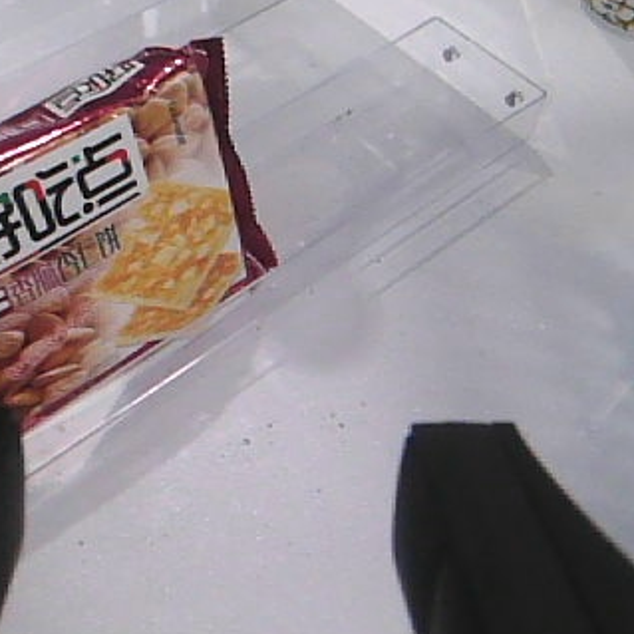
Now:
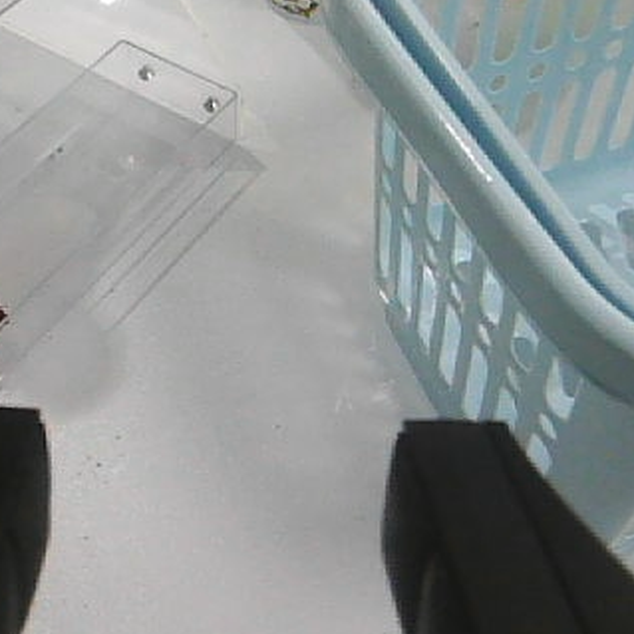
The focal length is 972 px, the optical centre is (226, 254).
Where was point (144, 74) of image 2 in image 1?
[448, 55]
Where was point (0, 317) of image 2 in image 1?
[273, 261]
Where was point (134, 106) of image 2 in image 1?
[428, 85]
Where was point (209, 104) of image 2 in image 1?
[511, 98]
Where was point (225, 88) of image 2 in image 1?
[535, 85]
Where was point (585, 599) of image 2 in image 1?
on the gripper
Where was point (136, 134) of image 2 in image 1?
[425, 113]
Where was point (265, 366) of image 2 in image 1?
[522, 373]
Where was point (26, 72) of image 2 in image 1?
[326, 31]
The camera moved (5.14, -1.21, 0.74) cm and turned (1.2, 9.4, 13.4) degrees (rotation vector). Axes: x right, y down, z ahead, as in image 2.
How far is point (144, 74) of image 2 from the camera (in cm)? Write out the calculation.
Same point in image 1: (448, 55)
Lens distortion: small
Without the rotation = (448, 55) rotated by (-1.2, -9.4, -13.4) degrees = (238, 53)
Parallax in x = 238 - 144 = 94 px
Pixels from centre = 238 - 226 = 12 px
Depth = (focal length × move right - pixels from centre × move ahead) / parallax = (972 × 5.14 - 12 × 0.74) / 94 = (4996.08 - 8.88) / 94 = 4987.2 / 94 = 53.1 cm
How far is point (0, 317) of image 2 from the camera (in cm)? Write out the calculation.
Same point in image 1: (273, 261)
Lens distortion: small
Without the rotation = (273, 261) rotated by (-1.2, -9.4, -13.4) degrees = (117, 289)
Parallax in x = 117 - 0 = 117 px
Pixels from centre = 117 - 226 = -109 px
Depth = (focal length × move right - pixels from centre × move ahead) / parallax = (972 × 5.14 - (-109) × 0.74) / 117 = (4996.08 - (-80.66)) / 117 = 5076.74 / 117 = 43.4 cm
